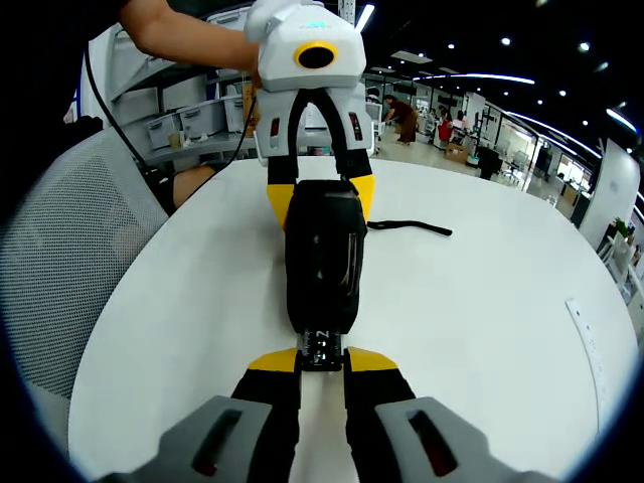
### dist the spot at x=419, y=172 to the case seen at x=322, y=257 (cm)? Answer in JSON.
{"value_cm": 41.2}

### How far is the metal hook seen at x=319, y=347 from where the picture was taken (cm)? Answer in JSON.
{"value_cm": 11.2}

### What's the depth to the spot at x=232, y=388 (cm)? Answer in JSON.
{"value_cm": 10.1}

### Is the spot at x=419, y=172 more in the foreground than the case seen at x=322, y=257? Answer in JSON.
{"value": false}

### How far does the spot at x=171, y=184 lie from the point of view of this shot (cm)? Answer in JSON.
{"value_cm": 75.1}

